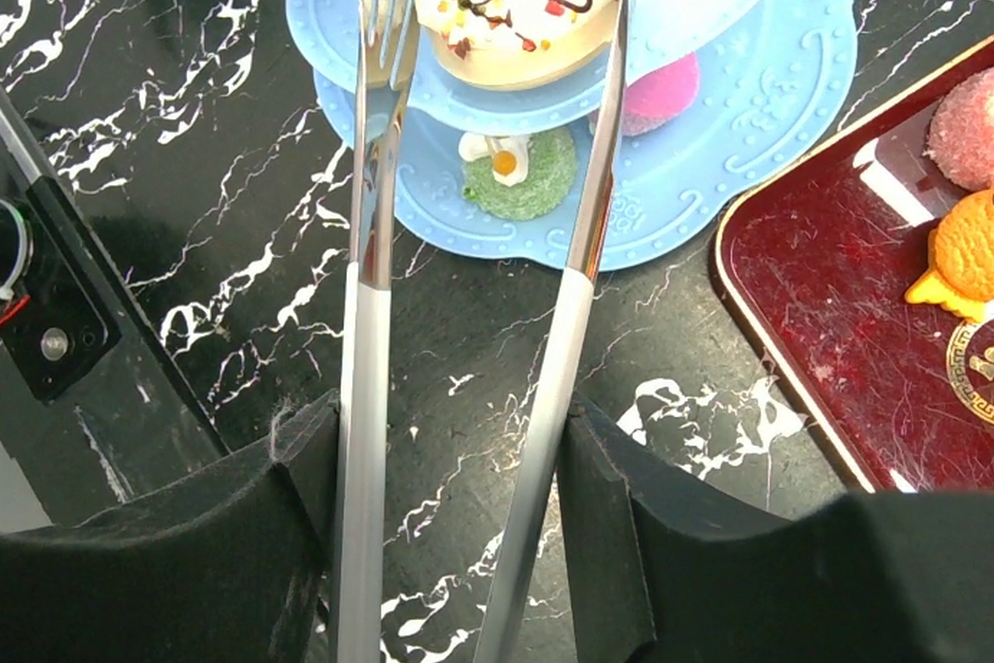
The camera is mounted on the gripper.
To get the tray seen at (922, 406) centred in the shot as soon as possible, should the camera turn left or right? Right.
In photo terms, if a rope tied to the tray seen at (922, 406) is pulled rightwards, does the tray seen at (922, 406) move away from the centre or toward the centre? Away from the centre.
